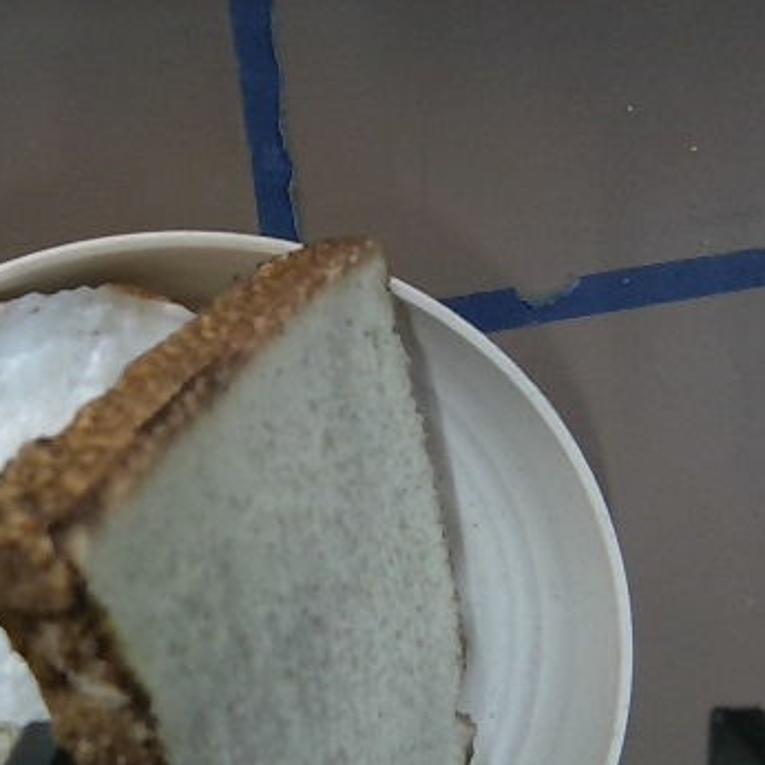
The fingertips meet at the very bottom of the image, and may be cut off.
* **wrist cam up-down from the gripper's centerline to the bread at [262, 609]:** 2.3 cm up
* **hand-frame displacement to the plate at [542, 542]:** 4.1 cm to the right, then 1.0 cm up, then 7.8 cm forward
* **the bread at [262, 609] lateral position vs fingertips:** 2.0 cm to the left
